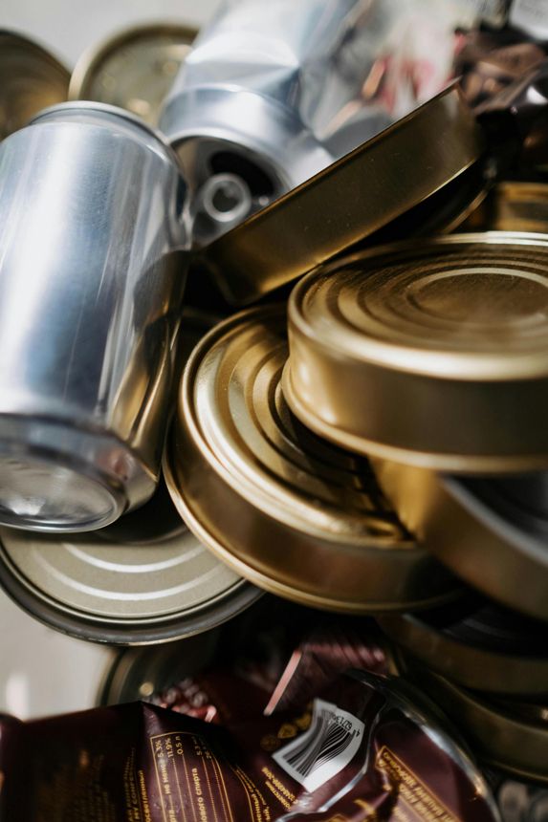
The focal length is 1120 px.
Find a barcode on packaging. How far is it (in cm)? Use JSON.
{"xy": [321, 746], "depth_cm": 37.6}
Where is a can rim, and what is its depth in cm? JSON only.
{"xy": [109, 112], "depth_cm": 39.4}
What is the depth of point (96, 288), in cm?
35.6
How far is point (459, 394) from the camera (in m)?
0.32
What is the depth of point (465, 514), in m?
0.33
